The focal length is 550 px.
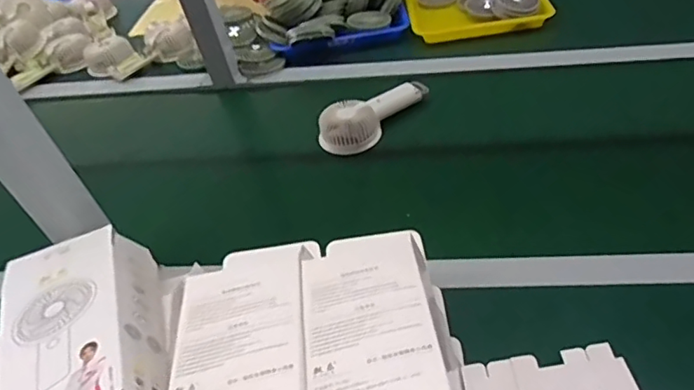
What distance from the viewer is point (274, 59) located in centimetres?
99.6

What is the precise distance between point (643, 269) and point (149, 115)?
2.759ft

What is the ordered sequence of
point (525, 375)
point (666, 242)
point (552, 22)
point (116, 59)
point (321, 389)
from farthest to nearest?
1. point (116, 59)
2. point (552, 22)
3. point (666, 242)
4. point (525, 375)
5. point (321, 389)

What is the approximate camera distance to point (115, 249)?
526mm

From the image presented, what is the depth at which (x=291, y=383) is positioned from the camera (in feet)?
1.22

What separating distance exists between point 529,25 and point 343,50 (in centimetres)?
33.1

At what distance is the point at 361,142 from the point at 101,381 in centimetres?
49.6

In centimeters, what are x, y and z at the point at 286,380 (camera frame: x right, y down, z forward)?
(-3.9, 12.5, 37.5)

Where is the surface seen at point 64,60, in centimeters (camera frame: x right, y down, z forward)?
(-50.6, -24.2, 110.8)

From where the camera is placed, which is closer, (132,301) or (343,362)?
(343,362)

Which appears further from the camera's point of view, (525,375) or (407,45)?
(407,45)

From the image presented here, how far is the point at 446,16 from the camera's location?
103.3 cm

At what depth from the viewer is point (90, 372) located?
40.3cm

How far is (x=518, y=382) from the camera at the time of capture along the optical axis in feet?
1.53

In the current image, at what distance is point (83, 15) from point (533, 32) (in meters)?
0.92

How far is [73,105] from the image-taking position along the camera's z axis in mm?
1030

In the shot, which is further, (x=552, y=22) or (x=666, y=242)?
(x=552, y=22)

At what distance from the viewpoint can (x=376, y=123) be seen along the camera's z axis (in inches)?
32.18

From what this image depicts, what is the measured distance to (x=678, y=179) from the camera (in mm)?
743

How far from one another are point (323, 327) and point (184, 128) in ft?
2.38

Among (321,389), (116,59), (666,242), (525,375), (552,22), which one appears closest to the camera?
(321,389)

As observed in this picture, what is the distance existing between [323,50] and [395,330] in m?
0.70

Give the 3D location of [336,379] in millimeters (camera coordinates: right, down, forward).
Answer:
(-5, 126, 374)
